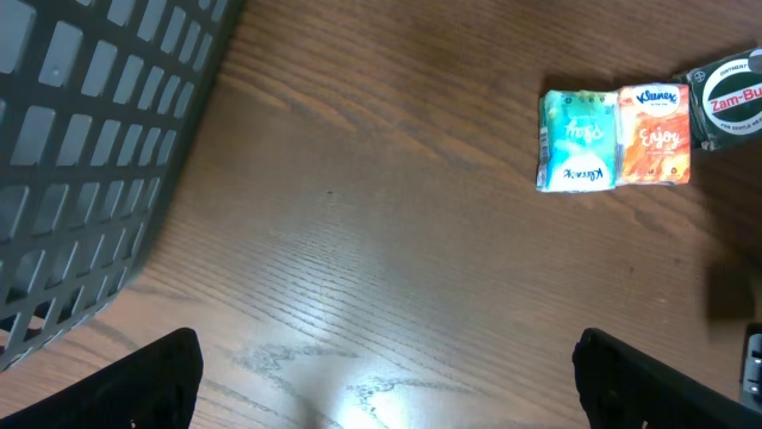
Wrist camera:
Is the orange Kleenex pack @ (655, 105) sitting left or right of the fingertips?
right
What planar nudge makes the fingers point straight at the teal wipes packet @ (578, 113) (cm)? Number only. Count right and up as positive.
(14.2, 1.5)
Forward gap along the approach axis between gripper tips and the teal wipes packet @ (578, 113) (cm)? Number only.
21.5
Relative to the gripper's current aim, how far over and up or down is the grey plastic basket @ (110, 61) (cm)? Number only. Positive means right and up.
(-13.1, 5.8)
Hand frame: the orange Kleenex pack @ (655, 105)'s up/down offset from the tool axis (cm)? Number only. Use signs: + is up.
2.1
